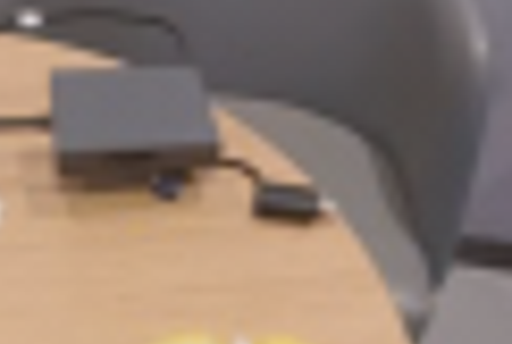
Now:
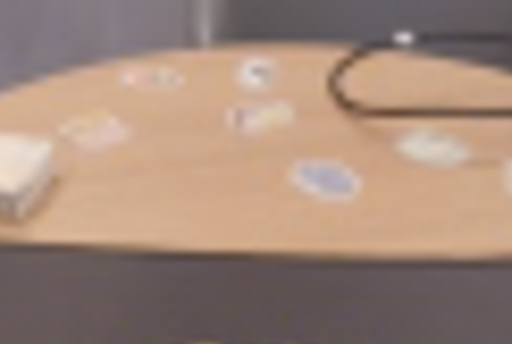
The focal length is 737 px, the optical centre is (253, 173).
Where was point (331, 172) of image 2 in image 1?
out of view
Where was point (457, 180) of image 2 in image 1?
out of view
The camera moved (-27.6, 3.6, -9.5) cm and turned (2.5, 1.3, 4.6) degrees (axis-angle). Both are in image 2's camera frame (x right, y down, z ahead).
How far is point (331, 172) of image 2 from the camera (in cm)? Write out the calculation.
Match in image 1: out of view, so can't triangulate
Depth by eye: about 38.2 cm
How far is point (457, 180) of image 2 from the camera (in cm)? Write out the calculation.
Match in image 1: out of view, so can't triangulate
Depth by eye: about 37.9 cm
